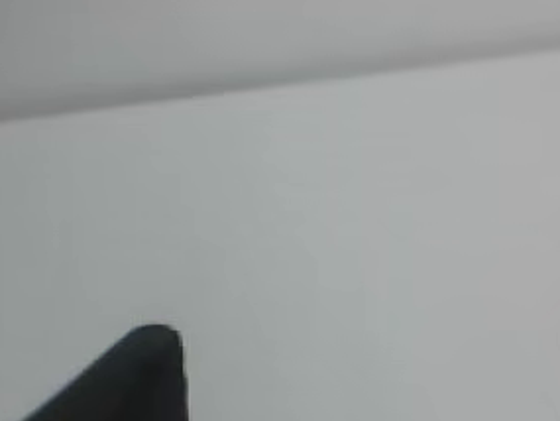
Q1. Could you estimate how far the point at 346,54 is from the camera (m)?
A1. 0.716 meters.

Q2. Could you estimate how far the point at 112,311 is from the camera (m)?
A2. 0.565 meters.

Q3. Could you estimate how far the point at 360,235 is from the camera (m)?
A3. 0.577 meters.

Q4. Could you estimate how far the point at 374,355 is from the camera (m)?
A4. 0.508 meters.

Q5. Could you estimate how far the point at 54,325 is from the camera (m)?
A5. 0.565 meters.

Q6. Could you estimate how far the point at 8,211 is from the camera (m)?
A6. 0.648 meters.

